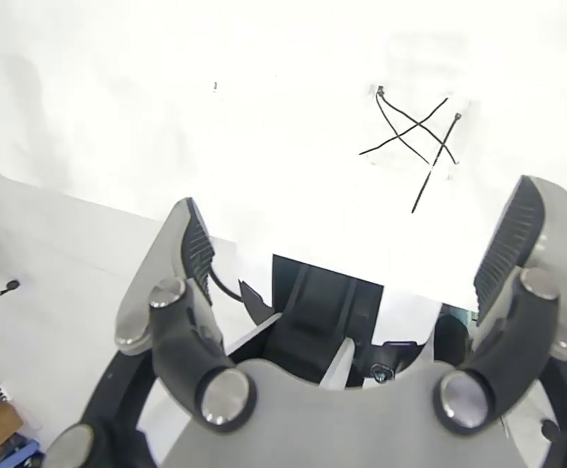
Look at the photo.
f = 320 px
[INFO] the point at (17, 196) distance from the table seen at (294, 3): 2.367 m
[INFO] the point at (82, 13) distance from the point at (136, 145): 0.159 m
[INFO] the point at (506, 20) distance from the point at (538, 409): 1.574 m
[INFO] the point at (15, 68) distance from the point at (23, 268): 2.466 m
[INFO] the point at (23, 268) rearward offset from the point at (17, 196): 0.425 m
